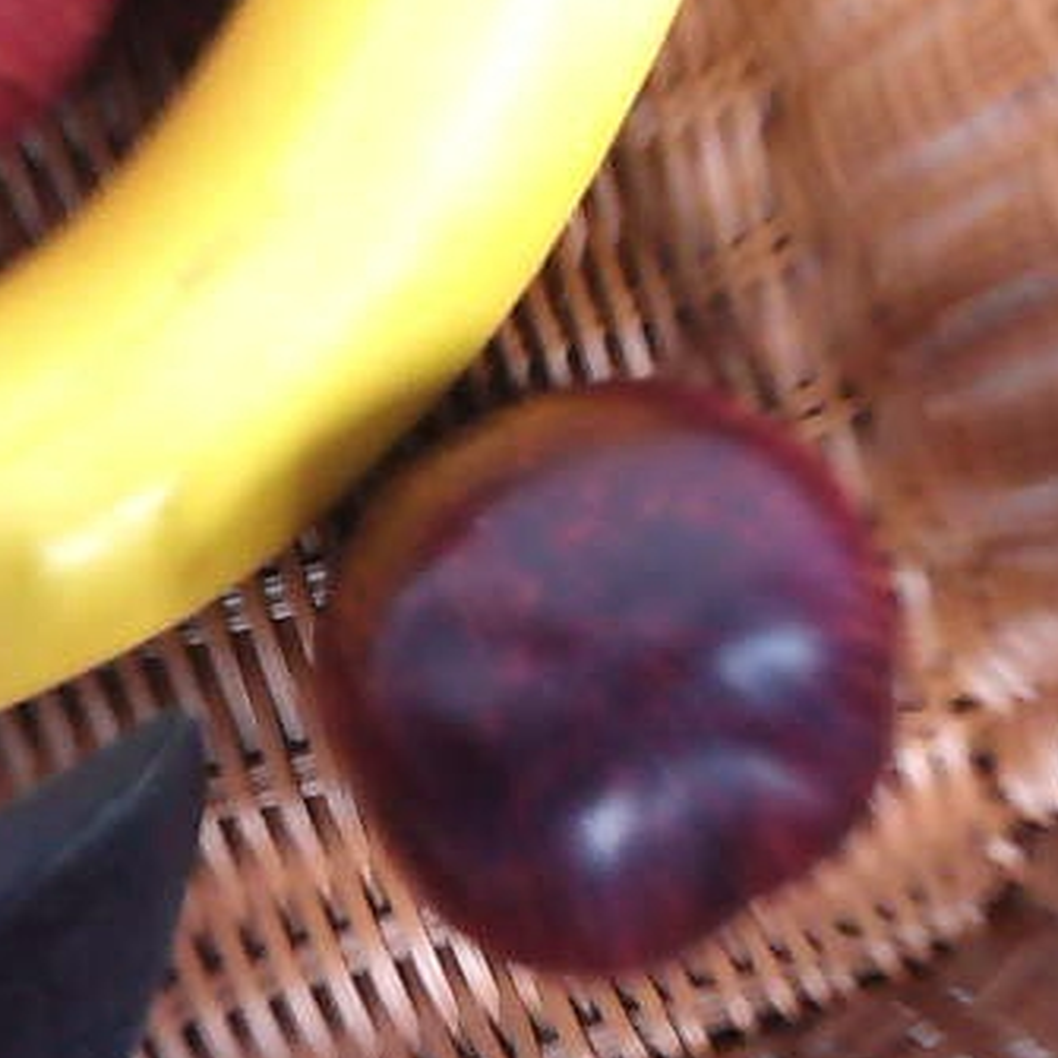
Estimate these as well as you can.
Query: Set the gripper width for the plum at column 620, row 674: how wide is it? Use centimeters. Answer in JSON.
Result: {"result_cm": 5.7}
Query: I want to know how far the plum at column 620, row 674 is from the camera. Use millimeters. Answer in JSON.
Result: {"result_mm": 126}
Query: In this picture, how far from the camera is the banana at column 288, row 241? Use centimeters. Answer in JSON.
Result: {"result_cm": 14.5}
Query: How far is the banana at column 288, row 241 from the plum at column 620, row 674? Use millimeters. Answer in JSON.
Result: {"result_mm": 56}
